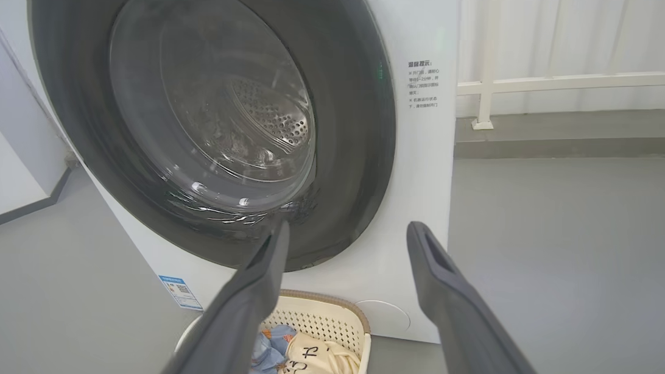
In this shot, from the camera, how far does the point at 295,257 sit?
1.434 ft

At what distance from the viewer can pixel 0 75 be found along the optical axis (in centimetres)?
135.9

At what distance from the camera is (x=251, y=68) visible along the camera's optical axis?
377 millimetres

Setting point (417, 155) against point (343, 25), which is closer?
point (343, 25)

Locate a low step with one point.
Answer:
(588, 139)

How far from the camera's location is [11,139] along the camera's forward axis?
1289 millimetres

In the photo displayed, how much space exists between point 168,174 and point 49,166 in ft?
4.978

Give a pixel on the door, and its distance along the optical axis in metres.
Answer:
(352,145), 0.324 metres

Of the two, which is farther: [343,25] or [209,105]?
[209,105]

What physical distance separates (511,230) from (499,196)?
0.160 m

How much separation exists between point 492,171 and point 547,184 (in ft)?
0.545

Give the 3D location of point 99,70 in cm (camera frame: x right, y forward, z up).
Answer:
(-30.0, 39.4, 14.9)

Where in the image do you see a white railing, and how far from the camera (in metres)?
(558, 81), 1.037 metres

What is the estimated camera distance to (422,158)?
1.118 ft

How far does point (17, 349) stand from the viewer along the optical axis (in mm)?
684

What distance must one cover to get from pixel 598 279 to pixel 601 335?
0.480 ft

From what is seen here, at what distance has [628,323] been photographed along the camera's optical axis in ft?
1.662

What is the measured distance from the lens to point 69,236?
3.659 feet

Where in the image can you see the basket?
[327, 315]

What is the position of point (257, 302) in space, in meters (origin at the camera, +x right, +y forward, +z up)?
(-0.020, 0.077, -0.030)

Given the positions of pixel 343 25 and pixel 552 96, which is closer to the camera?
pixel 343 25
